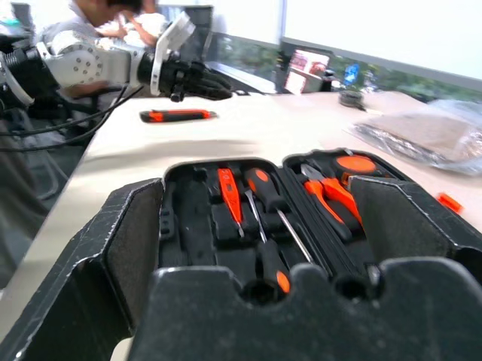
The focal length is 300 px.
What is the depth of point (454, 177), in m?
0.419
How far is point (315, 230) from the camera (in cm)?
27.4
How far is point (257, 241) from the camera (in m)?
0.279
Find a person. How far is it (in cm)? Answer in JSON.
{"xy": [97, 15], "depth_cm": 107.6}
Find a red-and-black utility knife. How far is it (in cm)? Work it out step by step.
Position in the image: (176, 114)
Edges: (140, 117), (216, 114)
Size in pixels = sqrt((216 - 140)^2 + (117 - 114)^2) = 76 px
Actual size: about 15.7 cm
Distance = focal length * actual size / size in pixels = 300 * 15.7 / 76 = 62.0 cm
